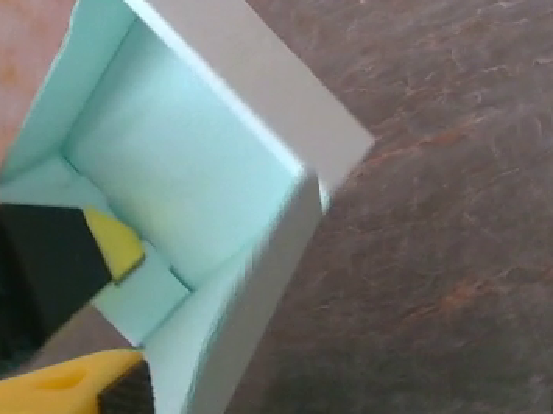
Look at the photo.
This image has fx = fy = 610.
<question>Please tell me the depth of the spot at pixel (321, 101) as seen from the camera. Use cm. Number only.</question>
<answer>21.2</answer>
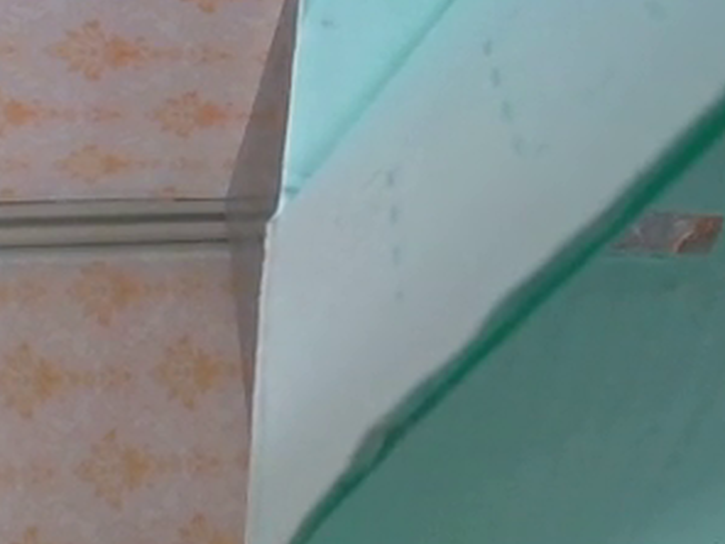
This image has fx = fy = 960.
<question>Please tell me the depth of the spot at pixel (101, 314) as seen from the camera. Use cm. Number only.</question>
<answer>73.0</answer>
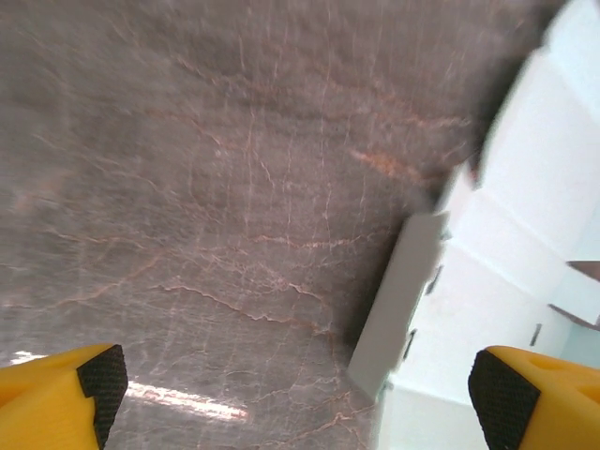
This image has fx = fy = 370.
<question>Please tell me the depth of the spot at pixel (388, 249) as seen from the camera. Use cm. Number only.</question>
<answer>22.4</answer>
